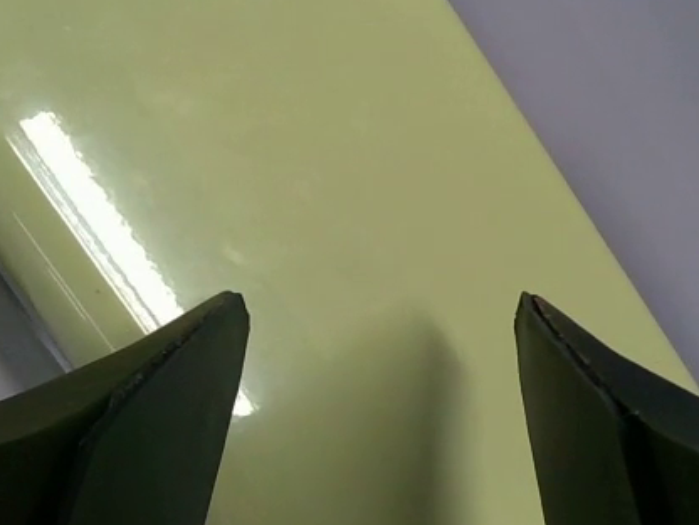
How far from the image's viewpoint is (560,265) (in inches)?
7.54

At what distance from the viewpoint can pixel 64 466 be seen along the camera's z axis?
0.077 m

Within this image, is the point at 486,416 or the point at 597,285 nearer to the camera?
the point at 486,416

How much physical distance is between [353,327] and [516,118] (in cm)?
8.3

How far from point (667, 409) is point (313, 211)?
0.340 ft

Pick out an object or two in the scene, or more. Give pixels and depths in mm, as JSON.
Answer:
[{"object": "lid", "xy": [291, 160], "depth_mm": 167}]

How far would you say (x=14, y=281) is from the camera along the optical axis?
0.506 feet

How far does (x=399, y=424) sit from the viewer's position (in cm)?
16.5

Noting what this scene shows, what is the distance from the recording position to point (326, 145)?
171 millimetres

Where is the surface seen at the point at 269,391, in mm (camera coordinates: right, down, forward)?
(-18, 30, 156)

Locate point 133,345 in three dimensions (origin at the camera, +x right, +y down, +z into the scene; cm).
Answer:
(-3.6, 1.4, 11.4)

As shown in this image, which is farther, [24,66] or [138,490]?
[24,66]

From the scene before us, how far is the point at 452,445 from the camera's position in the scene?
0.169 metres

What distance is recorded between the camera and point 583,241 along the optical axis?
0.196 m

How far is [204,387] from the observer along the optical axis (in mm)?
125

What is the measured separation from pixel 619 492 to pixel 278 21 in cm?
14.1

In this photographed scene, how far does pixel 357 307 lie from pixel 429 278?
0.073 feet
